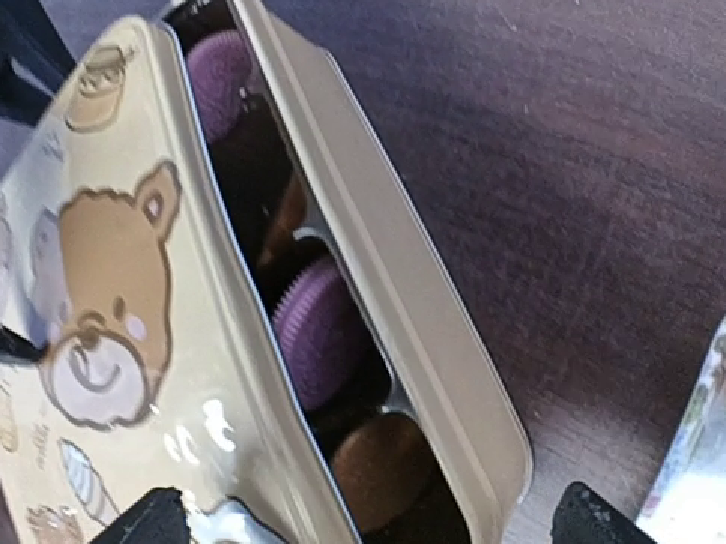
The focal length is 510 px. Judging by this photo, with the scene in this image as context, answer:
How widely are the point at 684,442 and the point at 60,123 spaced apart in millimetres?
206

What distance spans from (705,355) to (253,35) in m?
0.150

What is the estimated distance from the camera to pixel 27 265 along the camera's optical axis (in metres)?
0.152

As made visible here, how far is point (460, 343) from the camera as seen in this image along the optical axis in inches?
5.17

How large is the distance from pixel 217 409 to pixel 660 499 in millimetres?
114

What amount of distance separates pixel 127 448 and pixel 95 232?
6.0 centimetres

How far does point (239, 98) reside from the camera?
0.131 m

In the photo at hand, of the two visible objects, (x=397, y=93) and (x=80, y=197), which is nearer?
(x=80, y=197)

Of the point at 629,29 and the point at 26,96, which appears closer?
the point at 629,29

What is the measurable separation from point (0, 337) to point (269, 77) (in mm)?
109

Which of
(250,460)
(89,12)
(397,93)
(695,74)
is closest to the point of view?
(250,460)

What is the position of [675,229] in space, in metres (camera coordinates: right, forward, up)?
(0.087, 0.123, 0.011)

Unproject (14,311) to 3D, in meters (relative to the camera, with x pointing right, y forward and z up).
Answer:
(-0.129, 0.158, -0.016)

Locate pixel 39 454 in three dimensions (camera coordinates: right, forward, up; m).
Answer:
(-0.116, 0.150, -0.067)

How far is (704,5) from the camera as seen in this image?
11.7cm

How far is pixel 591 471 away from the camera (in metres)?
0.130

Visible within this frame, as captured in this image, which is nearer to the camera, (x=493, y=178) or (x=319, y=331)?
(x=319, y=331)

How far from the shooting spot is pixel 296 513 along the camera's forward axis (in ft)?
0.306

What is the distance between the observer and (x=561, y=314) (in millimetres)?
138

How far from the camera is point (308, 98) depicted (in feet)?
0.421

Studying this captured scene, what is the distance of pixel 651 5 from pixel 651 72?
0.078 feet

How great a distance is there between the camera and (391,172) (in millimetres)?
158

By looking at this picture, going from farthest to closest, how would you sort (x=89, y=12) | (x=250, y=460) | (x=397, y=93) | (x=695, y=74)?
(x=89, y=12) → (x=397, y=93) → (x=695, y=74) → (x=250, y=460)
